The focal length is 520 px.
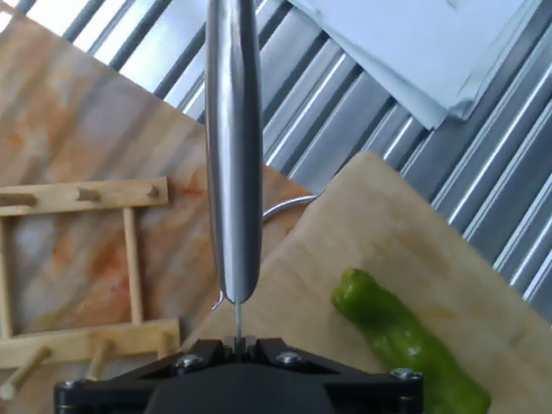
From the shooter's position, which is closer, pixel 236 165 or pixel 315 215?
pixel 236 165

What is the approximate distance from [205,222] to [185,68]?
0.124 m

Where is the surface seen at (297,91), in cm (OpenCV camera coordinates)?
(1.8, -9.6, 43.1)

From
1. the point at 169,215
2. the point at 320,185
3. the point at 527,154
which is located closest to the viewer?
the point at 169,215

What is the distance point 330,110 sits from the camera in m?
0.437

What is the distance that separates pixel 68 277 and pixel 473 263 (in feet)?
1.071

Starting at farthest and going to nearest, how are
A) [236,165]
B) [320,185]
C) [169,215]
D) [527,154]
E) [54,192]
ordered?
[527,154] > [320,185] > [169,215] > [54,192] > [236,165]

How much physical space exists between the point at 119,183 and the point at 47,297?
0.103 metres

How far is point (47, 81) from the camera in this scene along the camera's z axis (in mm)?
388

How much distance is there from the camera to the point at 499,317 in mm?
447

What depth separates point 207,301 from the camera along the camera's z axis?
41.5 cm

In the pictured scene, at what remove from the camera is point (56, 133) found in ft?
1.278

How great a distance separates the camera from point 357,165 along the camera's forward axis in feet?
1.388

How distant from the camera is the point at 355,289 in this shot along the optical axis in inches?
15.09

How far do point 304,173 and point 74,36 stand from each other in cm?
21.0

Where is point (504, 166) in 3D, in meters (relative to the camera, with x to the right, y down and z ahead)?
(0.200, -0.036, 0.469)

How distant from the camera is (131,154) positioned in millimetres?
402

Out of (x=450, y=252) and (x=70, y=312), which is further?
(x=450, y=252)

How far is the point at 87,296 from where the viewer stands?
0.396m

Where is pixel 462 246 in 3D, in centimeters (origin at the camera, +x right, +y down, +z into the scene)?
(15.4, 3.3, 44.0)

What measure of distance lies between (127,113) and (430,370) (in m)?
0.301

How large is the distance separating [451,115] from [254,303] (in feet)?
0.765
